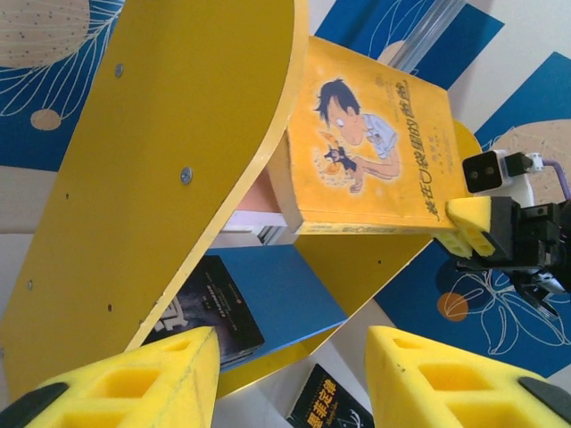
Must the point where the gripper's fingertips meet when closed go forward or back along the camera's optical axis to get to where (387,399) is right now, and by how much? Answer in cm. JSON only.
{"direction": "back", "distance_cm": 1.9}

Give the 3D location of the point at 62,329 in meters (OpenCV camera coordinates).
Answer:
(-0.207, 0.107, 0.322)

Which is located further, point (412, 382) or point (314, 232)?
point (314, 232)

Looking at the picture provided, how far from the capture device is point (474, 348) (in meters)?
0.715

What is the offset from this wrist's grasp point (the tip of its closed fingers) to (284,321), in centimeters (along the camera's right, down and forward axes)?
(-0.5, 13.6, 46.1)

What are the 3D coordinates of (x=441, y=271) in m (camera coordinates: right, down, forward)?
(0.338, 0.126, 0.761)

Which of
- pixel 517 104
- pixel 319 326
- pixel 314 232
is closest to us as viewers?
pixel 314 232

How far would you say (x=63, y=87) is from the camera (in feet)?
1.526

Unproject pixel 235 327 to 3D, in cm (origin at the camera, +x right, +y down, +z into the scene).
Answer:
(-6.3, 14.5, 44.4)

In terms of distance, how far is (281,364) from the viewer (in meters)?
0.681

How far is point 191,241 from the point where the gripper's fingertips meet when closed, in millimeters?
129

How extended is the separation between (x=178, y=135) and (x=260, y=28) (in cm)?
8.1

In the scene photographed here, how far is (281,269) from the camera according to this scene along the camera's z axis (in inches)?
26.04

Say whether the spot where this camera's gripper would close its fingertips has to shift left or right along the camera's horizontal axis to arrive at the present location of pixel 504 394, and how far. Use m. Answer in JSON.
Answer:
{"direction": "right", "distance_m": 0.035}

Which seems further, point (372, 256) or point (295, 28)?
point (372, 256)

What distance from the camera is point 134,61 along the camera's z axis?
10.17 inches

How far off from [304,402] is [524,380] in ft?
2.151

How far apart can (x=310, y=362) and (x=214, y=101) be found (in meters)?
0.669

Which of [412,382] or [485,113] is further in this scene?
[485,113]

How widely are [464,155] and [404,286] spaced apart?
1.536ft

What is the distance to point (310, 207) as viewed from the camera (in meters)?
0.219

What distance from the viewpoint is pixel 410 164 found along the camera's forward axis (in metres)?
0.296

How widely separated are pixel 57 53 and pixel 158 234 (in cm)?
35.8

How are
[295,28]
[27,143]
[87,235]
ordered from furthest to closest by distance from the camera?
[27,143] > [87,235] > [295,28]

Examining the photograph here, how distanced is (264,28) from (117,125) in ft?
0.500

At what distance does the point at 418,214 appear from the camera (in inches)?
11.32

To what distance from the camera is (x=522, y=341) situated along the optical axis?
0.665m
